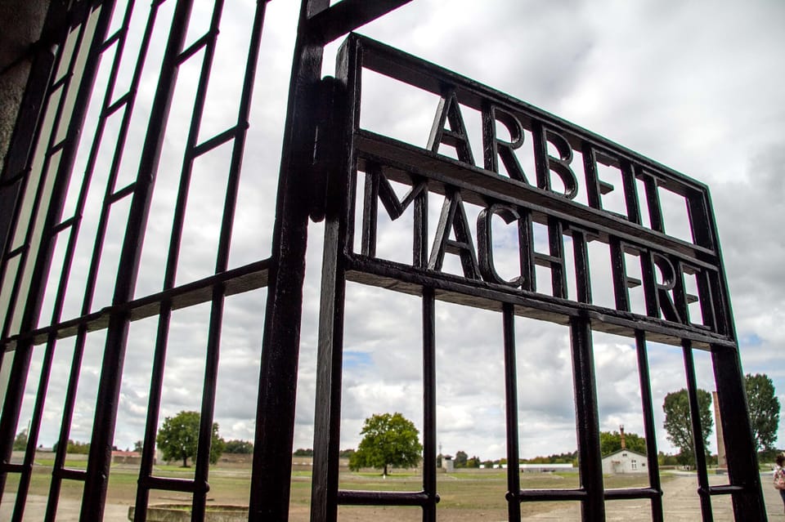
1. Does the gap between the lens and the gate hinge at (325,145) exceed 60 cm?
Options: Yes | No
Yes
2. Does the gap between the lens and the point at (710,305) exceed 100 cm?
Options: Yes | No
Yes
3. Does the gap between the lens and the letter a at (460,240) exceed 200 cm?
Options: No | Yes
No
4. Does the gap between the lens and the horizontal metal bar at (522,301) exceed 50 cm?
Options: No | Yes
Yes
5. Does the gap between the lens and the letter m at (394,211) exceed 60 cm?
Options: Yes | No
Yes
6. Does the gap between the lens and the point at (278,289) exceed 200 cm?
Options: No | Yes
No
